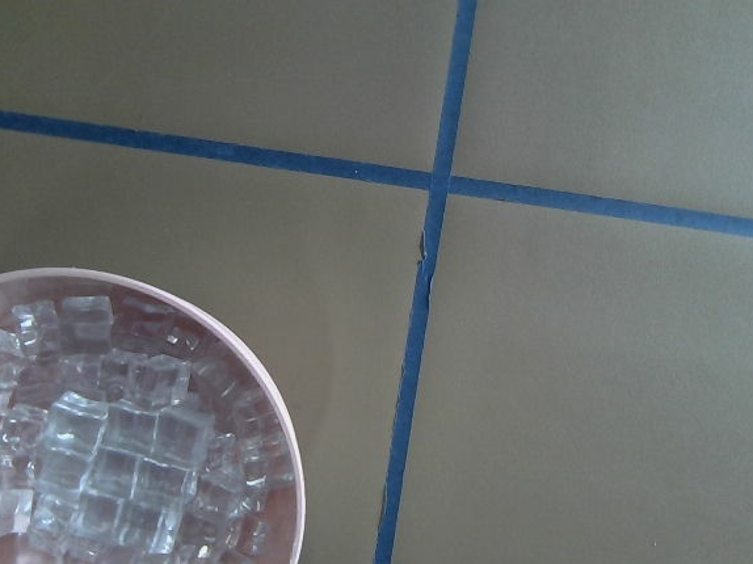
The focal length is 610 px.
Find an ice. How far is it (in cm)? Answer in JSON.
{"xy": [85, 320], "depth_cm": 29.3}
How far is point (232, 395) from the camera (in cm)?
30.3
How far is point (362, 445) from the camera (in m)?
0.358
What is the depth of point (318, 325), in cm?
35.0
